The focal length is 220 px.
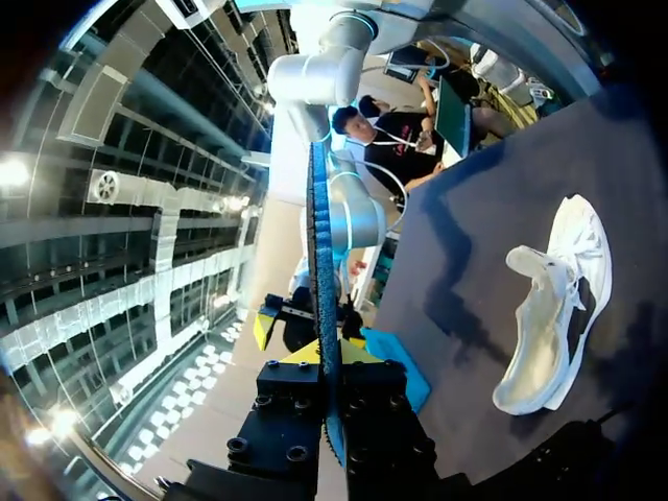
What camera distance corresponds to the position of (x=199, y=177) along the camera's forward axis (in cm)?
454.8

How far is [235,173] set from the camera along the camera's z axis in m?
5.706

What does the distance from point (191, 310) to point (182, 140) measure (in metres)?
4.301

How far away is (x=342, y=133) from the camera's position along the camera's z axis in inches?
48.26

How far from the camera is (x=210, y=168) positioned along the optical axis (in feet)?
15.701

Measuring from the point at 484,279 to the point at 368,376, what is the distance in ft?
1.466

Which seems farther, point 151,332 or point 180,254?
point 180,254

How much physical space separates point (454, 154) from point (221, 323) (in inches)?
277.81

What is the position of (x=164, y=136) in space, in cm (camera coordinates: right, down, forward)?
(-344.6, -245.3, 305.0)

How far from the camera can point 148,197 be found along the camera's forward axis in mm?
2821

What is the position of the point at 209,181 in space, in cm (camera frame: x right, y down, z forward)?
(-319.1, -193.5, 487.7)

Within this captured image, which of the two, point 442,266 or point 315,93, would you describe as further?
point 442,266

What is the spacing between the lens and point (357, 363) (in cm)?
7.9

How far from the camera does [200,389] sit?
12.307ft

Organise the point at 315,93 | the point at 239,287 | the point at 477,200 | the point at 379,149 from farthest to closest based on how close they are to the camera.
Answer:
the point at 239,287, the point at 379,149, the point at 477,200, the point at 315,93

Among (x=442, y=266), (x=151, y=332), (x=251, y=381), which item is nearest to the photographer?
(x=442, y=266)

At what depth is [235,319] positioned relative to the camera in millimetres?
6245

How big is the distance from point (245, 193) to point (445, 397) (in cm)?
697.5

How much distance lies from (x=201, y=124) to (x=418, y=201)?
4895 millimetres

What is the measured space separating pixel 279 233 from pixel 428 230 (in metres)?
1.966

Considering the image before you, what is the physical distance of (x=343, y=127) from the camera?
3.873 feet

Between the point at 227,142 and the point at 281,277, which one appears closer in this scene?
the point at 281,277

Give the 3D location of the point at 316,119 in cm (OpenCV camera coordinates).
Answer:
(-3.5, -31.1, 43.6)
